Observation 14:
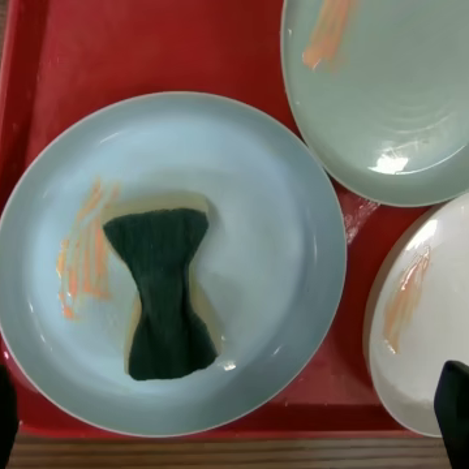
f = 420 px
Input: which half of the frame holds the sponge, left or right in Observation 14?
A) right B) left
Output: B) left
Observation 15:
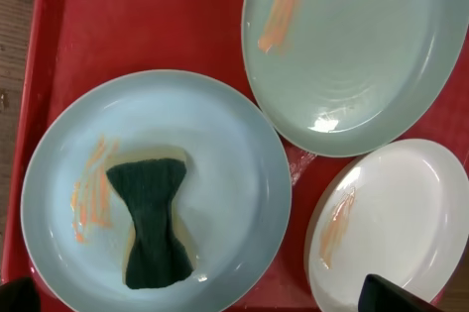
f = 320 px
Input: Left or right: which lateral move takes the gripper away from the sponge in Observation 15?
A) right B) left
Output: A) right
